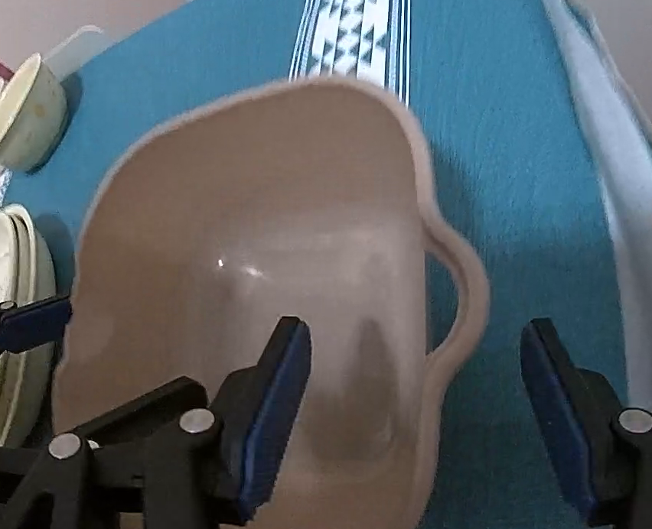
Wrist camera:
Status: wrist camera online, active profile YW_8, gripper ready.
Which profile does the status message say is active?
YW_8

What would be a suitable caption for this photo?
Robot gripper fingers near a beige container on a teal tablecloth.

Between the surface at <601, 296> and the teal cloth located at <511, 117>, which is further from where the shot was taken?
The teal cloth located at <511, 117>.

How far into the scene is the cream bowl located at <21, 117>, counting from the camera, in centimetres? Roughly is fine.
Approximately 36 cm.

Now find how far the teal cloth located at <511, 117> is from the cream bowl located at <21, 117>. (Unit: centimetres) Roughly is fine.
Approximately 42 cm.

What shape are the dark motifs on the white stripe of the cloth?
They are triangles.

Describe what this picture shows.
A large beige container with a looped handle sits on a blue-teal cloth with a patterned white stripe, with pale dishes to the left and black and blue gripper fingers in the foreground.

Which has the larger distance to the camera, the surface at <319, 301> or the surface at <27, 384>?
The surface at <27, 384>.

